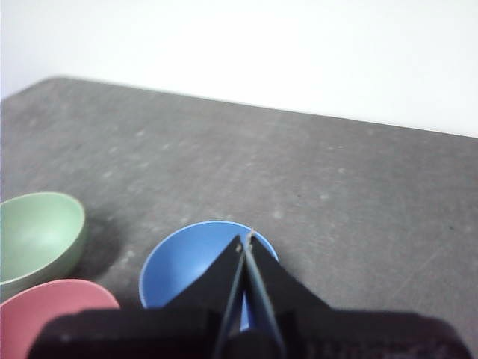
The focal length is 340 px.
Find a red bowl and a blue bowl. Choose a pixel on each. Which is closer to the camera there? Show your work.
Red bowl: at (33, 307), depth ≈ 34.5 cm
Blue bowl: at (180, 259), depth ≈ 41.2 cm
Comparison: 34.5 < 41.2
Answer: red bowl
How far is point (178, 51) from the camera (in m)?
0.810
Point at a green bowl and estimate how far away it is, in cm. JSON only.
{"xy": [43, 233], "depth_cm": 47.2}
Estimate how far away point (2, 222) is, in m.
0.449
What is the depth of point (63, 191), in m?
0.578
